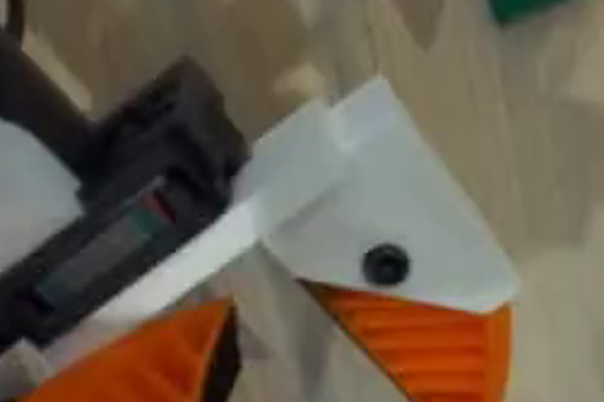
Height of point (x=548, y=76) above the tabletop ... 0.0cm
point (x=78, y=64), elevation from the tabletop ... 0.0cm
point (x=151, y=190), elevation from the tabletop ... 19.2cm
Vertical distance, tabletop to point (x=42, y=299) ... 19.6cm
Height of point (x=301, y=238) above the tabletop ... 17.7cm
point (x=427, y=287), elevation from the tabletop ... 17.4cm
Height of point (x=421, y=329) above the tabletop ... 16.5cm
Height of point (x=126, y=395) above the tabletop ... 25.3cm
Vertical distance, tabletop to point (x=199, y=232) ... 19.1cm
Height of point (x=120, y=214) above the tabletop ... 19.4cm
